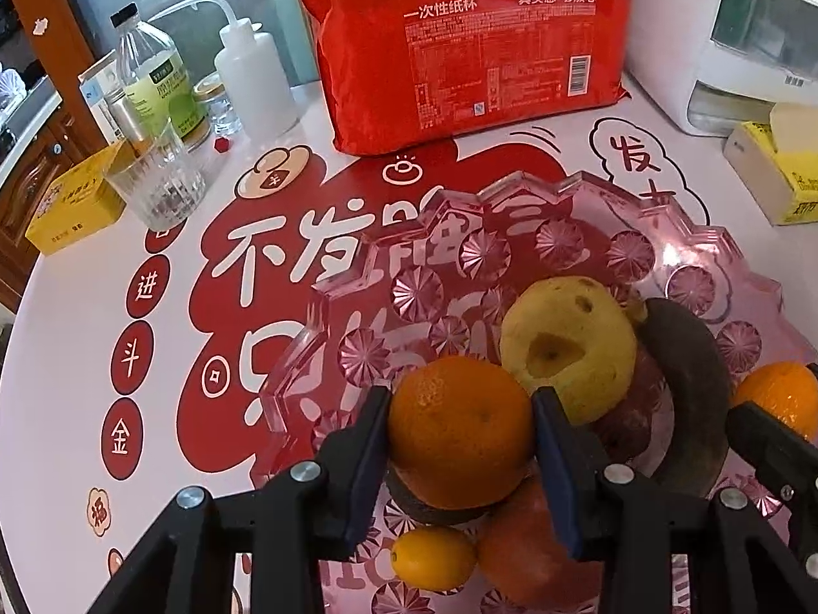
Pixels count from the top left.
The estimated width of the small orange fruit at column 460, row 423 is 39 millimetres.
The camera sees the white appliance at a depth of 226 millimetres.
